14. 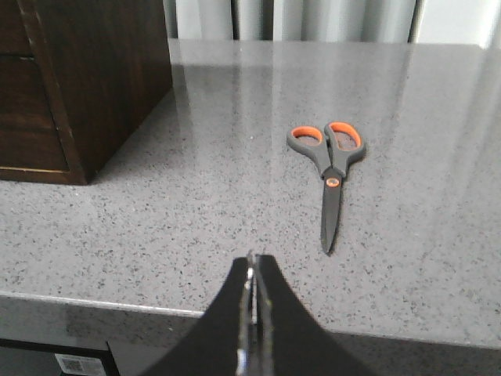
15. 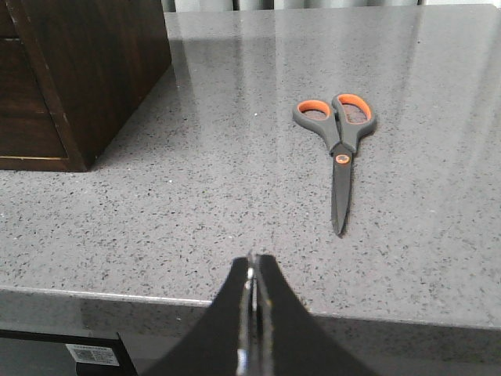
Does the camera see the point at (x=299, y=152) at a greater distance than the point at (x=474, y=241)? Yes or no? Yes.
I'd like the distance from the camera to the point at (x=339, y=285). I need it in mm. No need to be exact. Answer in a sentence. From the viewpoint of this photo, the point at (x=339, y=285) is 231 mm away.
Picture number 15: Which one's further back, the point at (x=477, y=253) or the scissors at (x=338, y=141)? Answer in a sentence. Seen from the camera, of the point at (x=477, y=253) and the scissors at (x=338, y=141) the further one is the scissors at (x=338, y=141).
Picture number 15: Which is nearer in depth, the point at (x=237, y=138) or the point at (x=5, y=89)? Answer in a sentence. Looking at the point at (x=237, y=138) and the point at (x=5, y=89), what sits nearer the lens is the point at (x=5, y=89).
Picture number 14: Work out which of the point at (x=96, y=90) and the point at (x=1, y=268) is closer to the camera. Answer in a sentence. Weighing the point at (x=96, y=90) against the point at (x=1, y=268) for camera distance, the nearer is the point at (x=1, y=268).
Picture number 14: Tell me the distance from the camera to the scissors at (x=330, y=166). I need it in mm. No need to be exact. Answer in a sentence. Judging by eye, the scissors at (x=330, y=166) are 358 mm from the camera.
